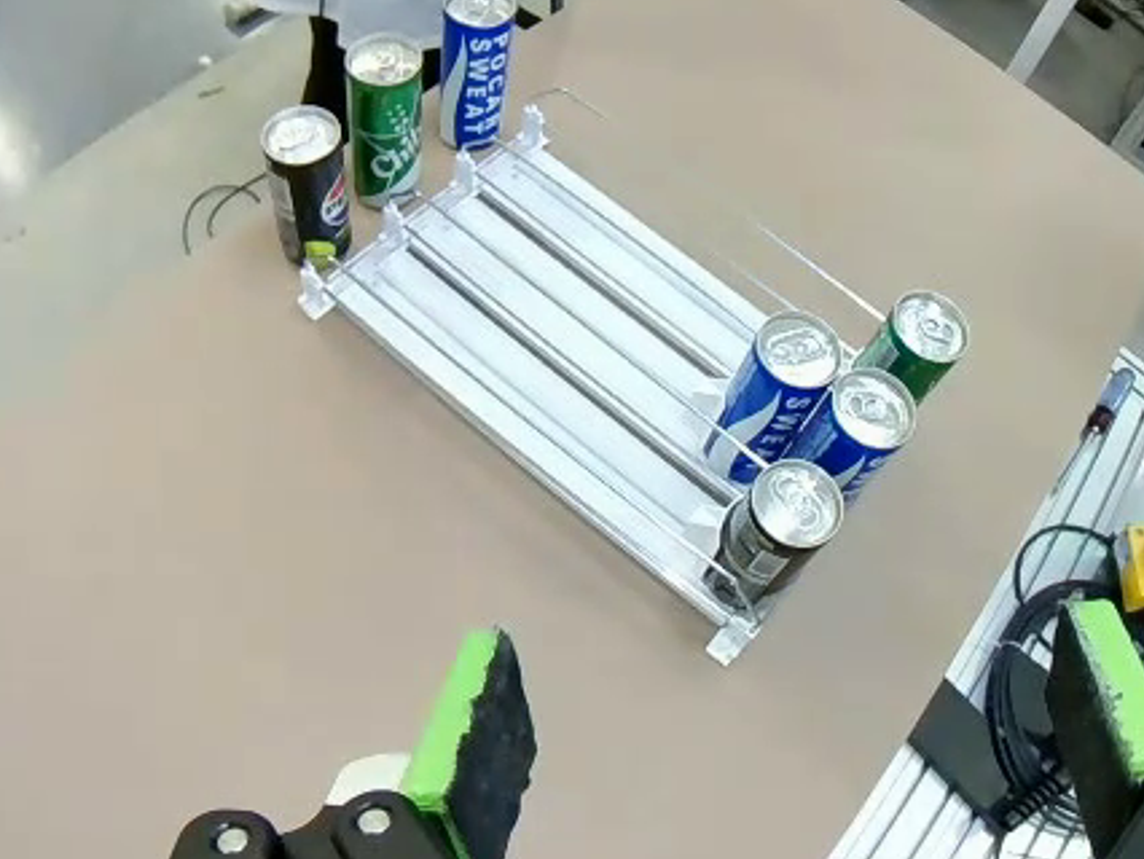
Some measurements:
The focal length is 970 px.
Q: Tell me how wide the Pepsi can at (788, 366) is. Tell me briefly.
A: 49 mm wide.
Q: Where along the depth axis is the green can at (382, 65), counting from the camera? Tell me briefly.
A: 600 mm or so.
